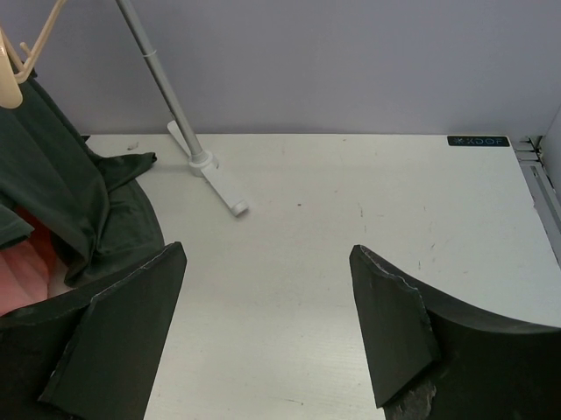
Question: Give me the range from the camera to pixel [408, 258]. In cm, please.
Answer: 52.2

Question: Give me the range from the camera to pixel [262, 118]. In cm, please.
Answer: 77.3

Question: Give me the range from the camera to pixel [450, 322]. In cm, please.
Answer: 7.0

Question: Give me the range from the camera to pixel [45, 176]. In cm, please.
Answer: 52.9

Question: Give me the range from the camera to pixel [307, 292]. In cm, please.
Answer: 50.8

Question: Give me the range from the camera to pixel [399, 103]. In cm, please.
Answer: 68.2

